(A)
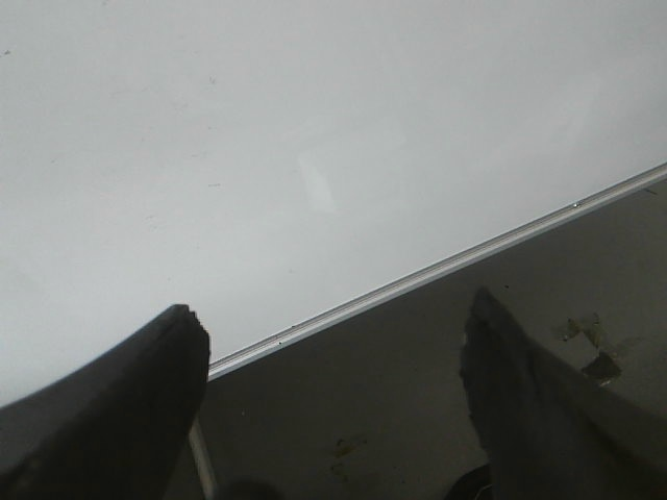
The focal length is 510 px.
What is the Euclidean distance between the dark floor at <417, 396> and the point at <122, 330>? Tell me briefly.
32.0 inches
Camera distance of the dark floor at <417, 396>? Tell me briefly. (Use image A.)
About 42.3 inches.
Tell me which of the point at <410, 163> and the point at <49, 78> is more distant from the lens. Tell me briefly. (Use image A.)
The point at <410, 163> lies farther out.
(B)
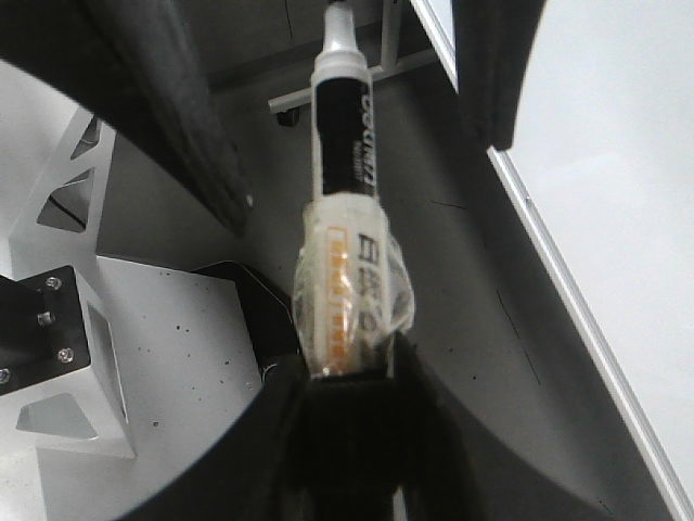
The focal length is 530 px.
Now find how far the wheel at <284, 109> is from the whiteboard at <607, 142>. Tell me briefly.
37.3 inches or so.
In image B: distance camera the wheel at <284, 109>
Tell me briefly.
It's about 49.1 inches away.
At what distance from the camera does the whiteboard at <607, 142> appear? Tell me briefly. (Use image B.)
15.5 inches.
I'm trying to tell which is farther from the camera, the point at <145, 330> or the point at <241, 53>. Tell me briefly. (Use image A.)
I think the point at <241, 53>.
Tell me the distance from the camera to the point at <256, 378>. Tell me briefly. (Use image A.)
Roughly 44.4 inches from the viewpoint.
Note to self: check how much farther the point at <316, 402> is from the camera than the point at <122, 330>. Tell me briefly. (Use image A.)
Estimated 27.9 inches.
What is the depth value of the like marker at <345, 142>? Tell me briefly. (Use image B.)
It's 4.8 inches away.
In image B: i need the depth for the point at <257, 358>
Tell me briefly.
About 35.8 inches from the camera.
